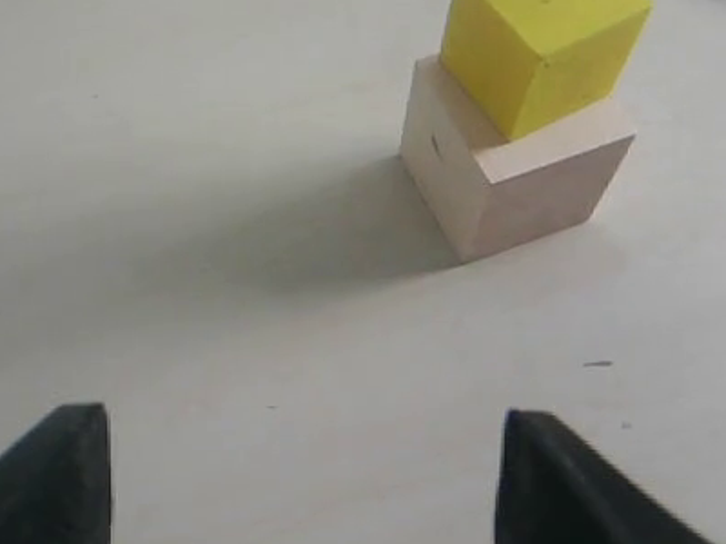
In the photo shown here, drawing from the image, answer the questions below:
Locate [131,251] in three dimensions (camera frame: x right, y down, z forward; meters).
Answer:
(-0.122, -0.011, 0.466)

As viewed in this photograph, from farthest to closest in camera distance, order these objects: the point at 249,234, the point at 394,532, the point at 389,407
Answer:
the point at 249,234 > the point at 389,407 > the point at 394,532

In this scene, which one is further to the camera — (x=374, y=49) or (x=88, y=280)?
(x=374, y=49)

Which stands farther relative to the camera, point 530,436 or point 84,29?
point 84,29

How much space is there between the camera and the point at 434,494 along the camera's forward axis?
41.7 centimetres

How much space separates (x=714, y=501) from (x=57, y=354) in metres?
0.32

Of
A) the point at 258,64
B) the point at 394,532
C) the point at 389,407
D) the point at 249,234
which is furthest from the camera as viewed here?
the point at 258,64

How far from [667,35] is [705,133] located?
77 mm

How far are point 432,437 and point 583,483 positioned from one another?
0.34 metres

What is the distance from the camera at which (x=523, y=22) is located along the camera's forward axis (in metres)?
0.38

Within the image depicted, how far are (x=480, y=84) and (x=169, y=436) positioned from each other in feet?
0.72

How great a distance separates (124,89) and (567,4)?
0.869ft

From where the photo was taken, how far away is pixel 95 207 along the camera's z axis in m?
0.48

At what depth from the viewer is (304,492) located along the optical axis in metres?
0.41

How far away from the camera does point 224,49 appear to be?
21.21 inches

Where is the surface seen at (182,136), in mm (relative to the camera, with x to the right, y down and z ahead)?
(-104, -78, 505)

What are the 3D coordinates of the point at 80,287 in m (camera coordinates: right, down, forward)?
(-0.145, 0.008, 0.453)

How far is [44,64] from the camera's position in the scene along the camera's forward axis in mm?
523

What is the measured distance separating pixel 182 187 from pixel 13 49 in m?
0.15

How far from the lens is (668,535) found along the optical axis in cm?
8.9

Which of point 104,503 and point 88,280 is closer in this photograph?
point 104,503

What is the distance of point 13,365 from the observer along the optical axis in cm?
43.0

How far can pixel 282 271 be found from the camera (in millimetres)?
466
